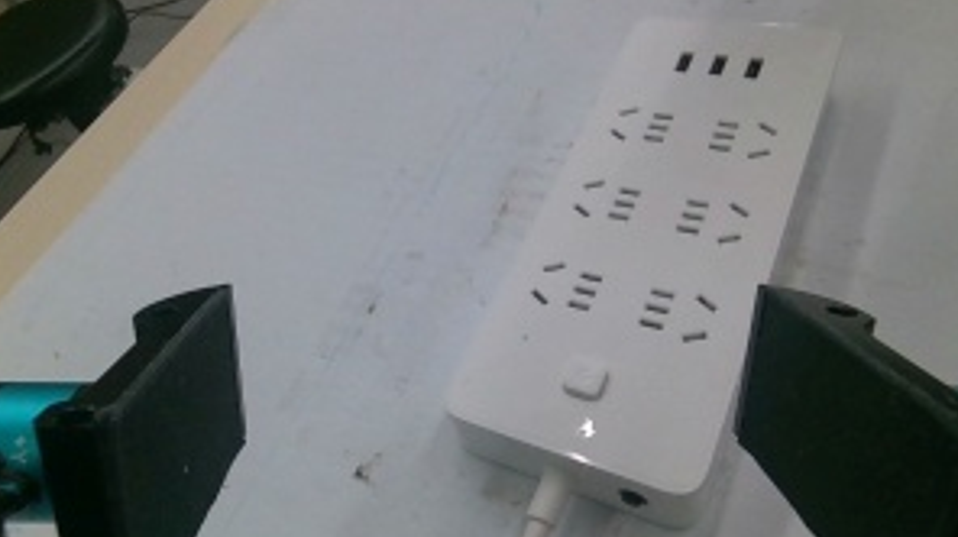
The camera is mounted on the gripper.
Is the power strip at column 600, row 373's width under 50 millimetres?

no

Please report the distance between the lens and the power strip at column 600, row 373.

around 0.221 metres

